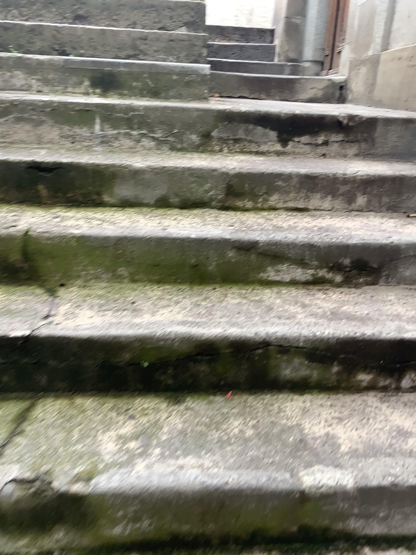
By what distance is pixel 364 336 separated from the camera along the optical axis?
1165mm

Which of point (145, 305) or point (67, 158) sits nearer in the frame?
point (145, 305)

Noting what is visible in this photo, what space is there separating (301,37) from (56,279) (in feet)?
12.7

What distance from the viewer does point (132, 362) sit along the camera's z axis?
1134mm

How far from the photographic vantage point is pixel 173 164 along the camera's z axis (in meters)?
1.57

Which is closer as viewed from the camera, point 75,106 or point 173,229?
point 173,229

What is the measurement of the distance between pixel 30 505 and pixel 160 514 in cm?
25

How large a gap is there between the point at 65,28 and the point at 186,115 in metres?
0.99

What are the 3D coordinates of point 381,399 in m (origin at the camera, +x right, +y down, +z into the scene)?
(0.45, 0.33, 1.18)

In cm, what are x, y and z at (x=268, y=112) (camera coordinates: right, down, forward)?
(25, -63, 184)

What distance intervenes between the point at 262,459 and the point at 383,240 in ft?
2.64

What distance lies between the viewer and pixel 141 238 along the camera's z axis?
135 centimetres

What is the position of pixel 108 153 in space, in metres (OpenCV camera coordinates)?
(-0.36, -0.43, 1.69)

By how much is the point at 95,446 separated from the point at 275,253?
0.75 metres

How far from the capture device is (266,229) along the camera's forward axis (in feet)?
4.78

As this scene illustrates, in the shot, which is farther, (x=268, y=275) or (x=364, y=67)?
(x=364, y=67)

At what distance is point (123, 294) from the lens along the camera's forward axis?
1288 millimetres

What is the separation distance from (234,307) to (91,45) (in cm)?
161

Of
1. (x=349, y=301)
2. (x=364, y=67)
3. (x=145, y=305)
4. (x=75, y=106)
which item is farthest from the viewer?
(x=364, y=67)

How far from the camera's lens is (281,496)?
3.04 ft

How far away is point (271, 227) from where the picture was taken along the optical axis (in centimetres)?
148

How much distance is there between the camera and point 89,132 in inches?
69.4

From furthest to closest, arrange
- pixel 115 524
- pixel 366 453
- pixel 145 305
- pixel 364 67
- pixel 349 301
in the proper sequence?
pixel 364 67 → pixel 349 301 → pixel 145 305 → pixel 366 453 → pixel 115 524
